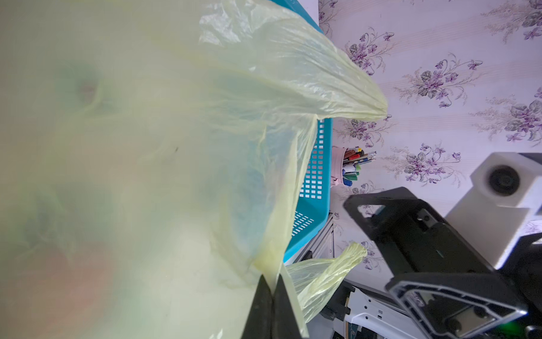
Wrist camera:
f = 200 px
Prompt: dist pixel 438,165 to pixel 419,56?
(A) 29.2 cm
(B) 18.3 cm
Response: (A) 29.2 cm

Prompt: Work out how far pixel 438,165 is from the camera's viewpoint.
(A) 174.7 cm
(B) 101.4 cm
(C) 301.0 cm
(D) 58.8 cm
Response: (D) 58.8 cm

Prompt: I want to know how far pixel 374,67 is from the camera.
(A) 61.2 cm
(B) 38.4 cm
Response: (A) 61.2 cm

Prompt: What depth does the camera see pixel 339,302 at?
(A) 47.6 cm
(B) 28.9 cm
(C) 129.9 cm
(D) 78.7 cm
Response: (A) 47.6 cm

Prompt: Find the depth of pixel 492,267.
(A) 14.6 cm
(B) 27.5 cm
(C) 51.8 cm
(D) 97.5 cm
Response: (A) 14.6 cm

Prompt: Compare pixel 419,56 with pixel 376,324: which one is closer to the camera?
(A) pixel 376,324
(B) pixel 419,56
Response: (A) pixel 376,324

